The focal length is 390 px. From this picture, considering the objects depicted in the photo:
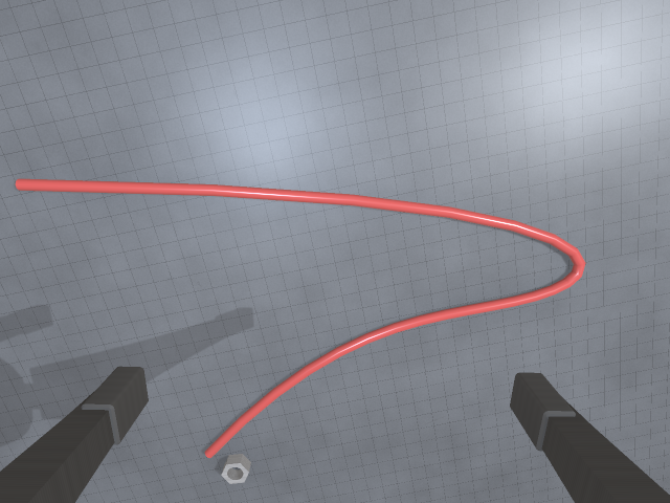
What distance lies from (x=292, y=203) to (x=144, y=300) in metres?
0.106

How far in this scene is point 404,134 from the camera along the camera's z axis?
212 mm

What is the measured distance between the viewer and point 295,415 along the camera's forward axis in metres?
0.258

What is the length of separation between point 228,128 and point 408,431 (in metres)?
0.223

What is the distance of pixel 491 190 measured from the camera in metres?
0.222

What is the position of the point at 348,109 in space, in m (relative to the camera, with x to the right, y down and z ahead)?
(0.007, -0.075, 0.207)

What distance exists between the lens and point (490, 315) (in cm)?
24.4

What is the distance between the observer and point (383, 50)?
20.0 centimetres

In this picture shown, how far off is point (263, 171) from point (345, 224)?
0.180 feet

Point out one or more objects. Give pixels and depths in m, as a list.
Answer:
- nut [236, 474]: 0.264 m

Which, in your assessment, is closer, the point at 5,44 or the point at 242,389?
the point at 5,44

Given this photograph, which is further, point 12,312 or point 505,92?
point 12,312

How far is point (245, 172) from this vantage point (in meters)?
0.214

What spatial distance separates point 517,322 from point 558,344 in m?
0.033

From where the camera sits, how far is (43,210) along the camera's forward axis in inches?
8.46

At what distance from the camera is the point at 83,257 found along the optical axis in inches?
8.78

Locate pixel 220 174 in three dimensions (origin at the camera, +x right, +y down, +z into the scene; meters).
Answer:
(-0.063, -0.042, 0.214)

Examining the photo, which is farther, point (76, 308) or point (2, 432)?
point (2, 432)
